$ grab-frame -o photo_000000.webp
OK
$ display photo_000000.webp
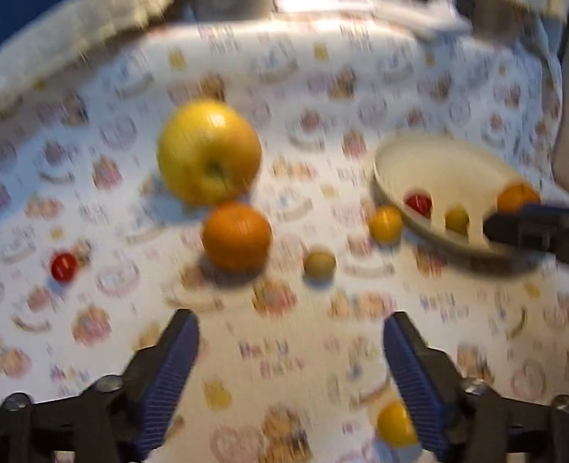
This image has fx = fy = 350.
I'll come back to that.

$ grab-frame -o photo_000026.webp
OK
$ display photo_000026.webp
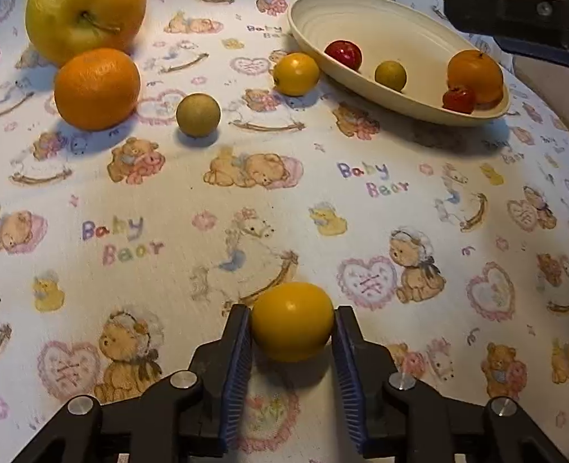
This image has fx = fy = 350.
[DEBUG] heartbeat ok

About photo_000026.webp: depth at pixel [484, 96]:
22.5 cm.
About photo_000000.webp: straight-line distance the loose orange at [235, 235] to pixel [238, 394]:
10.3 cm.
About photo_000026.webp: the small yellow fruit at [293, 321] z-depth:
10.6 cm.
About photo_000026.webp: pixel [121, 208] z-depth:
14.8 cm.
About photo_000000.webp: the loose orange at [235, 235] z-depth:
23.0 cm.
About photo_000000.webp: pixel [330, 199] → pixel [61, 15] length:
28.4 cm.
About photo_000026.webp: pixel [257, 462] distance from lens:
10.4 cm.
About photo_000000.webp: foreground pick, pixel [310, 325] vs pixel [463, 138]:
Pixel [310, 325].
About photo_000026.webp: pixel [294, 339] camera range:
10.6 cm.
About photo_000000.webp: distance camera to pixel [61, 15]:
17.7 cm.
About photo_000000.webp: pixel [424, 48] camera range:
31.4 cm.
